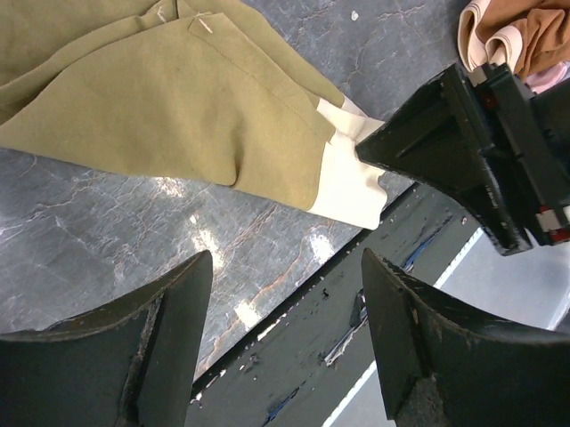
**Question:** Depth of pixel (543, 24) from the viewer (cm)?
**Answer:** roughly 35.5 cm

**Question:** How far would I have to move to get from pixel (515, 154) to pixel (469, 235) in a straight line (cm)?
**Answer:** roughly 25.8 cm

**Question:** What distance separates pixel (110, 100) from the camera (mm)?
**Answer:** roughly 147 mm

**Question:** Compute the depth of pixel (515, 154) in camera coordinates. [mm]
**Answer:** roughly 171 mm

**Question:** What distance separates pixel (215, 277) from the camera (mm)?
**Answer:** roughly 207 mm

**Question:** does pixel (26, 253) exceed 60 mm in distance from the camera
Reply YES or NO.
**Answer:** YES

